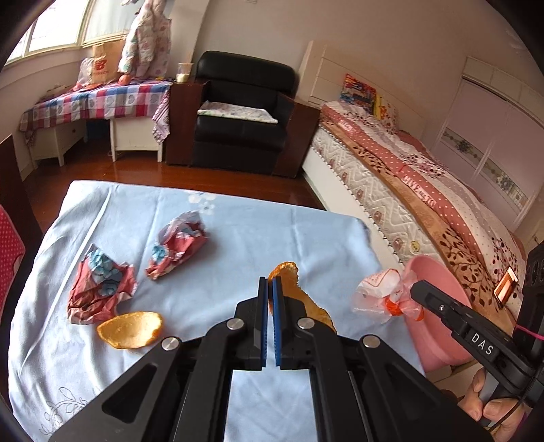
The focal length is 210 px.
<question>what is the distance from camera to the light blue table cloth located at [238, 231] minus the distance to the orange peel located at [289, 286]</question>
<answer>17cm</answer>
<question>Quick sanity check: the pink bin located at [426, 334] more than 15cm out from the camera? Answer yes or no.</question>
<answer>yes</answer>
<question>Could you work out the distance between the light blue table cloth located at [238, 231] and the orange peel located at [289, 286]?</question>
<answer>18cm</answer>
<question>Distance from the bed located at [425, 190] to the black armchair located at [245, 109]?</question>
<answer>119cm</answer>
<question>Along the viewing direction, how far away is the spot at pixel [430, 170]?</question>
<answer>73cm</answer>
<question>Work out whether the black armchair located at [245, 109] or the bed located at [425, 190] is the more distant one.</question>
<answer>the black armchair</answer>
